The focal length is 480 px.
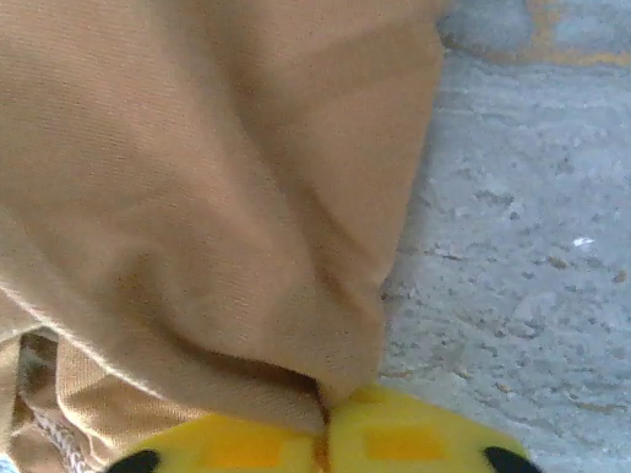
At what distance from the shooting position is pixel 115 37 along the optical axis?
2.62 inches

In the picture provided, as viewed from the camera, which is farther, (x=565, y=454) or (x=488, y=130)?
(x=565, y=454)

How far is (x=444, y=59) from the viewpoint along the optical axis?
0.065 metres

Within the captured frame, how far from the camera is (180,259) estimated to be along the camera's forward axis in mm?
77

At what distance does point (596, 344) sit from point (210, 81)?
0.243ft

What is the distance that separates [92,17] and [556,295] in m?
0.082

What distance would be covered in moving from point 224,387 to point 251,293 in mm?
17

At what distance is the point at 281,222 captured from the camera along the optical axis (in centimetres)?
7.4

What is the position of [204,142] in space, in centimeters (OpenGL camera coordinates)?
(-1.6, 1.4, -7.0)

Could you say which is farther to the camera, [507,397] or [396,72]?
[507,397]

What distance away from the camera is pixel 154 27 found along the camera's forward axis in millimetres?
65

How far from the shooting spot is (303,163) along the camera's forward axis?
7.3cm

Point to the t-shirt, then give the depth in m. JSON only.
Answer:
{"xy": [169, 143], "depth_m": 0.071}

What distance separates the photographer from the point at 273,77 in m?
0.069

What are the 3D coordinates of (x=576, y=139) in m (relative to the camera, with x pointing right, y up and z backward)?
(0.037, 0.014, -0.066)

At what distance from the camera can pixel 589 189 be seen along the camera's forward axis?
68mm
